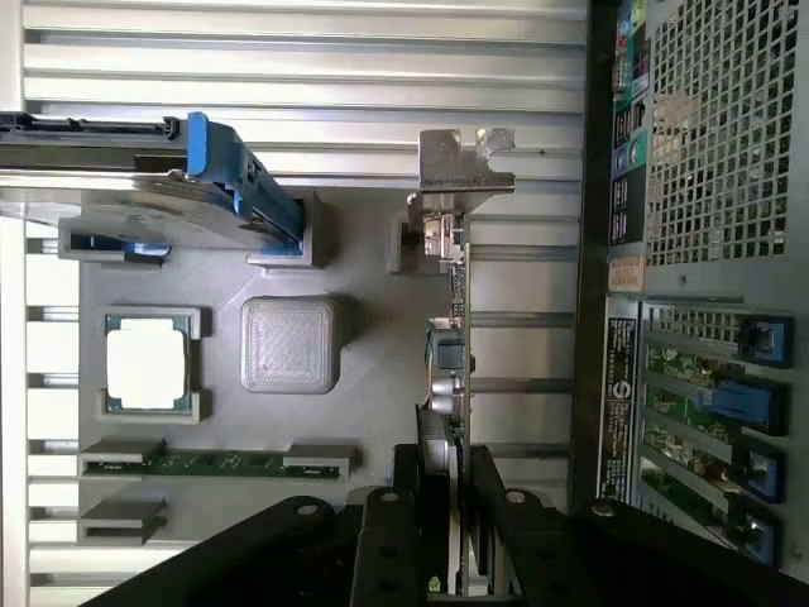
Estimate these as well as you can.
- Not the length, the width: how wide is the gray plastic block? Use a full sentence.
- Measured across, the gray plastic block comes to 24 millimetres.
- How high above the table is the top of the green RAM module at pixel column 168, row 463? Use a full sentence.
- Measured up from the table, the highest point of the green RAM module at pixel column 168, row 463 is at 29 millimetres.
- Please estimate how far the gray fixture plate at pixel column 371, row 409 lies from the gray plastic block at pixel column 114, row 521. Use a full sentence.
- distance from the gray fixture plate at pixel column 371, row 409 to the gray plastic block at pixel column 114, row 521 is roughly 150 millimetres
